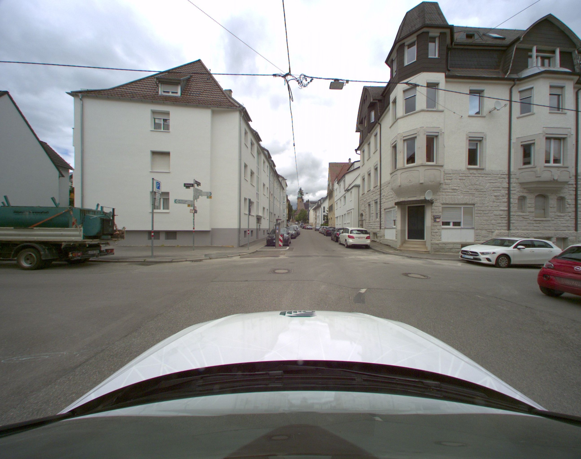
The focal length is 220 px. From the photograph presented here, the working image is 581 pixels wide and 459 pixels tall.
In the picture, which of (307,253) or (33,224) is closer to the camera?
(33,224)

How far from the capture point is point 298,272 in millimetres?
7067

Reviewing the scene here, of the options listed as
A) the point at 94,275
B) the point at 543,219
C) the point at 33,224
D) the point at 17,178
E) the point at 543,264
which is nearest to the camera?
the point at 543,264

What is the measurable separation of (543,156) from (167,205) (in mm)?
24534

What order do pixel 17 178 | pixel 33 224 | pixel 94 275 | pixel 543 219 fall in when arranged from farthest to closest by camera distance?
1. pixel 17 178
2. pixel 543 219
3. pixel 33 224
4. pixel 94 275

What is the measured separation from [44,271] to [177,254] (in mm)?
4809

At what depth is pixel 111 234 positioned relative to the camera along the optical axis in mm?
8766

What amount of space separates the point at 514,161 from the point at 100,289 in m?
21.6

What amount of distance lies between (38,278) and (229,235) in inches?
389

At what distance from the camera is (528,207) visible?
14.2 m

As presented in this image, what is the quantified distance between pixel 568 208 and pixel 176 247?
85.4ft

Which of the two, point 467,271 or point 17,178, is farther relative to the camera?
point 17,178

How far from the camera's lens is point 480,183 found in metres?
13.9

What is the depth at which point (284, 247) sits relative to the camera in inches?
586

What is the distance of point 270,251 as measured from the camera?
46.2 ft

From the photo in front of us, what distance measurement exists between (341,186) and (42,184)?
36149 mm

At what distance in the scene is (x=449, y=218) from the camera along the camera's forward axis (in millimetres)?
13973

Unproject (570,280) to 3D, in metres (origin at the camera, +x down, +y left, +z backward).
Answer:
(1.21, -6.45, -5.08)

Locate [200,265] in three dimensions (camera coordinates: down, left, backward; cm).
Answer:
(146, 377, -870)

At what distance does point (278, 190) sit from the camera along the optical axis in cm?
3975

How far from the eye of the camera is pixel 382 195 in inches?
734

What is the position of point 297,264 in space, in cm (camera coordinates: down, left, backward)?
(141, -10, -862)

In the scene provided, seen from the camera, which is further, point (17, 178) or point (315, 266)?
point (17, 178)
